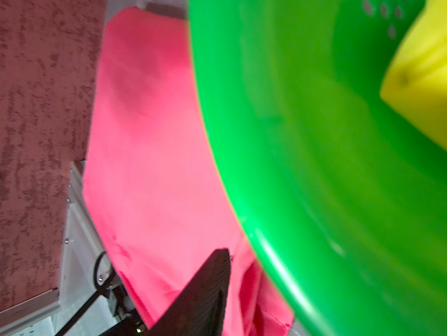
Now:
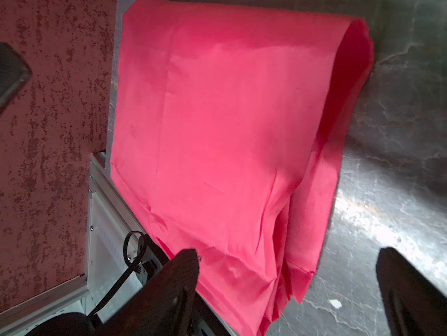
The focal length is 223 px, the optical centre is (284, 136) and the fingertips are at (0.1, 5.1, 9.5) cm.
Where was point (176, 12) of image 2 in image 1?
[159, 27]
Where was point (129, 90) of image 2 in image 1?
[103, 107]
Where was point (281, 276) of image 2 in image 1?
[253, 326]
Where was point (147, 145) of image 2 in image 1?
[117, 168]
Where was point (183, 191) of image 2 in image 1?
[149, 224]
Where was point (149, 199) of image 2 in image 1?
[114, 228]
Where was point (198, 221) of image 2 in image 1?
[162, 260]
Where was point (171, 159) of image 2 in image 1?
[138, 187]
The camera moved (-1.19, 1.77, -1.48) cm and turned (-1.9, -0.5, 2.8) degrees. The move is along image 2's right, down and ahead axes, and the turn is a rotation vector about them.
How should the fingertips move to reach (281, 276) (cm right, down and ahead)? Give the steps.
Same point in image 1: (253, 326)
Lens distortion: small
Without the rotation = (253, 326) rotated by (1.9, 0.5, -2.8) degrees = (265, 315)
Disparity in y = 315 - 276 = 39 px
Pixels from centre = 315 - 136 = 179 px
Depth = (focal length * move down - pixels from centre * move ahead) / disparity = (223 * 1.77 - 179 * (-1.48)) / 39 = (394.71 - (-264.92)) / 39 = 659.63 / 39 = 16.9 cm
Right of the camera: about -0.2 cm
Down from the camera: about 9.8 cm
Offset = (right, down, depth) - fingertips = (-0.2, 9.8, 16.9) - (0.1, 5.1, 9.5) = (-0.3, 4.7, 7.4) cm
If I closed now, would that point be between the fingertips? no
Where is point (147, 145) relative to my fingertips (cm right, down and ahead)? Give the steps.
Same point in image 1: (117, 168)
Lens distortion: small
Without the rotation = (117, 168) rotated by (1.9, 0.5, -2.8) degrees = (122, 168)
Disparity in x = 122 - 147 = -25 px
Pixels from centre = 122 - 284 = -162 px
Depth = (focal length * move right - pixels from centre * move ahead) / disparity = (223 * (-1.19) - (-162) * (-1.48)) / (-25) = (-265.37 - 239.76) / (-25) = -505.13 / (-25) = 20.2 cm
Right of the camera = (x - centre x) * depth / focal length = (147 - 284) * 20.2 / 223 = -12.4 cm
Down from the camera = (y - centre y) * depth / focal length = (145 - 136) * 20.2 / 223 = 0.8 cm
Offset = (right, down, depth) - fingertips = (-12.4, 0.8, 20.2) - (0.1, 5.1, 9.5) = (-12.5, -4.3, 10.7) cm
If I closed now, would that point be between the fingertips? no
